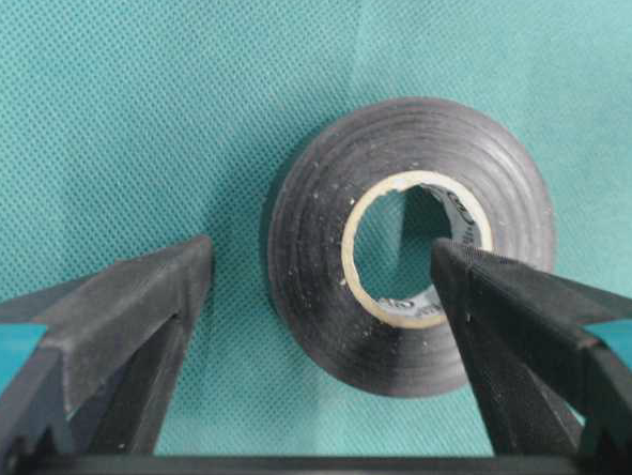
**Question:** From where this photo was taken, how far away is pixel <574, 260>? Tell me briefly.
**Answer:** Close to 7 in.

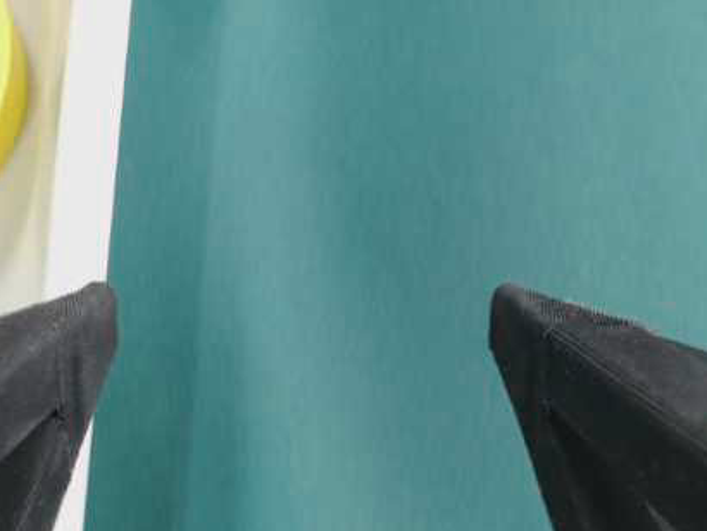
**Question:** From where this photo was taken, how far away is pixel <542, 331>? Tell me briefly.
**Answer:** Close to 6 in.

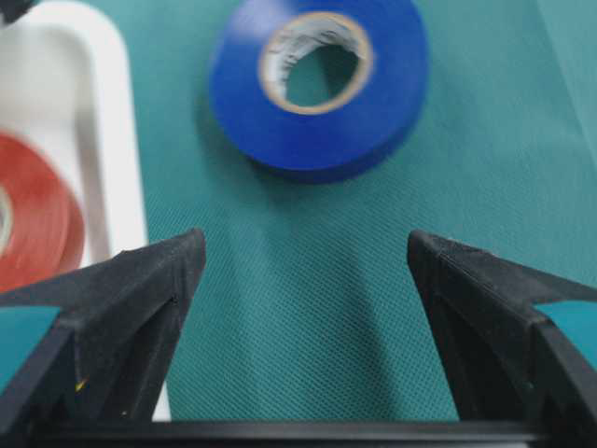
**Question:** From where this photo was taken, how far away is pixel <104, 238>? Tell me briefly.
**Answer:** Close to 9 in.

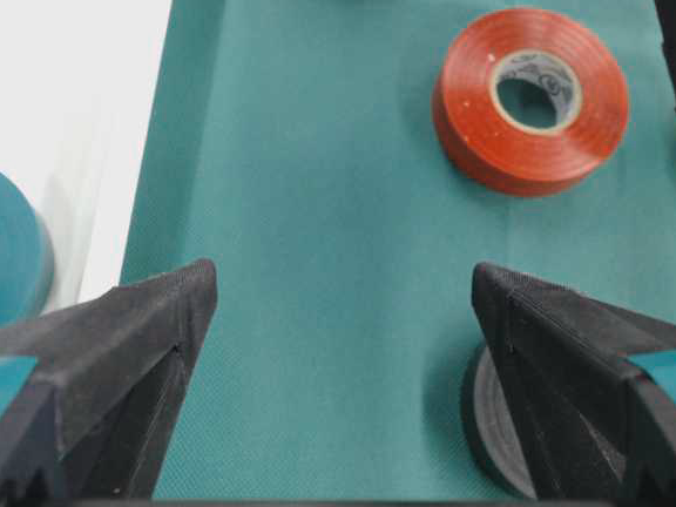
**Question:** From where this photo was taken, how far away is pixel <331, 190>? Tell me briefly.
**Answer:** Close to 11 in.

